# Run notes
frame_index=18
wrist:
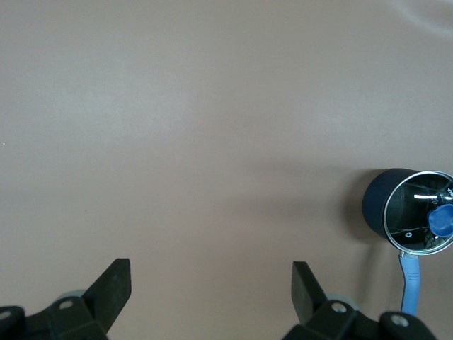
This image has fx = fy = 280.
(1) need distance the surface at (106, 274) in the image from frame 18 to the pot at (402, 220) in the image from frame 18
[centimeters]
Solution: 65.9
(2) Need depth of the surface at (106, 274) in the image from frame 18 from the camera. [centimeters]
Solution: 12.9
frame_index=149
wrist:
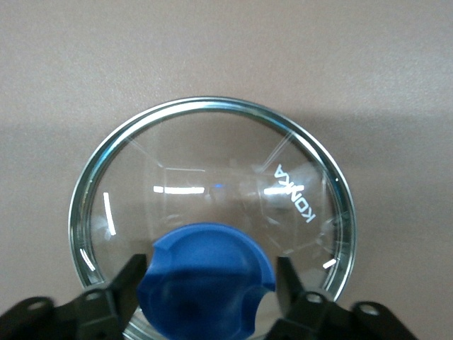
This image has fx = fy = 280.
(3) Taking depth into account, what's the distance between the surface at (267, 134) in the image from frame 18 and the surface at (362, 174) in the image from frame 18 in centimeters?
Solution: 23.1
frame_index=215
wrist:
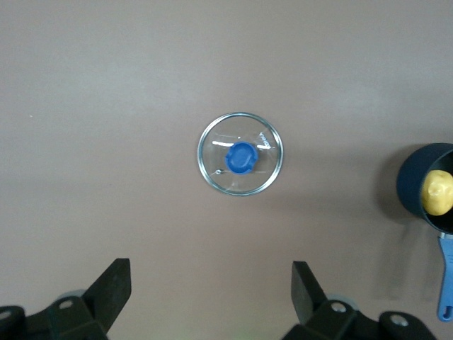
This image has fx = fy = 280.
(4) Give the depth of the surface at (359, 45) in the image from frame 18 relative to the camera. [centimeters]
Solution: 56.6
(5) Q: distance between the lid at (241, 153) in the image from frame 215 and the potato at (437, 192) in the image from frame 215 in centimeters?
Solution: 37.6
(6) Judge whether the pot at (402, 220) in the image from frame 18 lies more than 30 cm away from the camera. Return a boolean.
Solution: true
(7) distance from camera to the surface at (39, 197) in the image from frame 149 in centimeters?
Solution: 16.8
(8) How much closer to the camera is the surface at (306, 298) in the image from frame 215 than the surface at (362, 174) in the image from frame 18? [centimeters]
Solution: 48.4
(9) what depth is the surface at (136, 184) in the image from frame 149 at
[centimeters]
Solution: 16.6
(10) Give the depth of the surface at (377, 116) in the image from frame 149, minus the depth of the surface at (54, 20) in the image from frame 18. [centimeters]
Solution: -36.7
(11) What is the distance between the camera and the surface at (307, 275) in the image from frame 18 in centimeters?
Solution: 13.3
